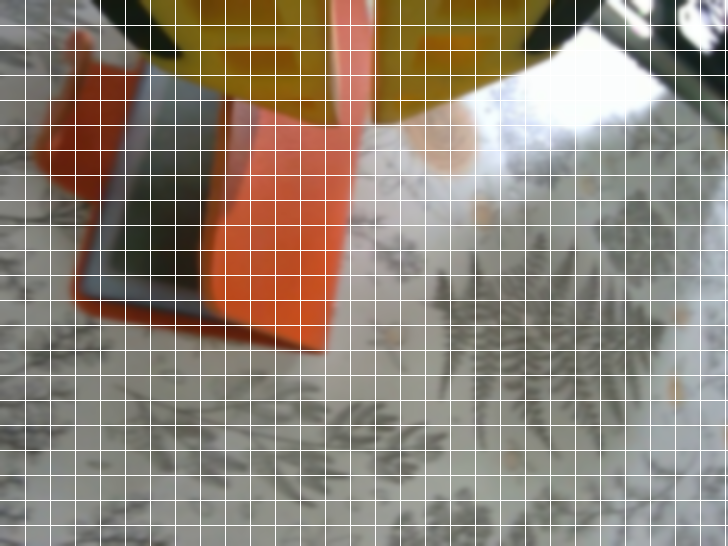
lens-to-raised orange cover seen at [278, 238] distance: 13.1 centimetres.
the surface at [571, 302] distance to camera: 21.0 centimetres.
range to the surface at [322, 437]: 14.3 centimetres.
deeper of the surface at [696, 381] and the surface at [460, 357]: The surface at [696, 381].
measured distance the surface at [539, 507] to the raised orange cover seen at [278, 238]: 15.3 centimetres.
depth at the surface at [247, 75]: 7.0 centimetres.
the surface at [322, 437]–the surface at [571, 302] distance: 13.7 centimetres.
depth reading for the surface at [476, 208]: 19.0 centimetres.
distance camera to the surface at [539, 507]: 18.1 centimetres.
